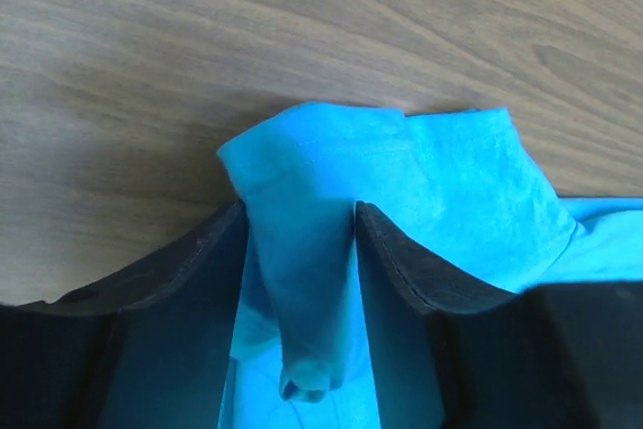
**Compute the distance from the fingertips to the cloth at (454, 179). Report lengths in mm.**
About 83 millimeters.

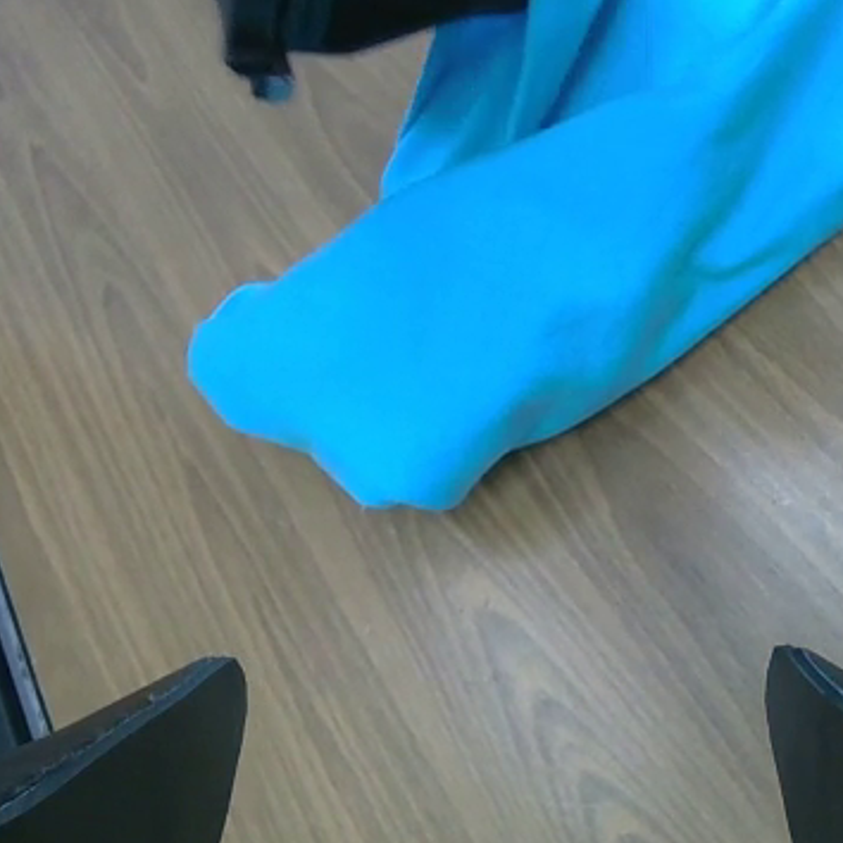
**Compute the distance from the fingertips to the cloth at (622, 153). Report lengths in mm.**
About 166 millimeters.

